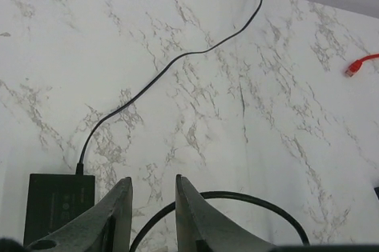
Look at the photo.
What's the approach distance from the fingertips to the small black power adapter seen at x=59, y=202? -> Roughly 0.056 metres.
Should the TCP slide left or right to align with the small black power adapter seen at x=59, y=202? -> Left.
